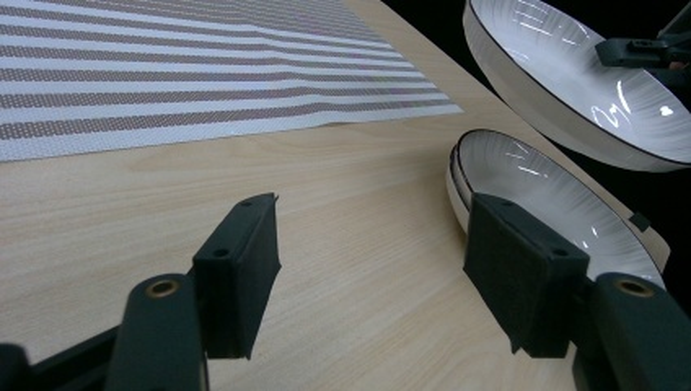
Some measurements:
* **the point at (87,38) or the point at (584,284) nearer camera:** The point at (584,284).
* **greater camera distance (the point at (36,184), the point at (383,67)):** The point at (383,67).
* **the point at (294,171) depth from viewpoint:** 23.2 cm.
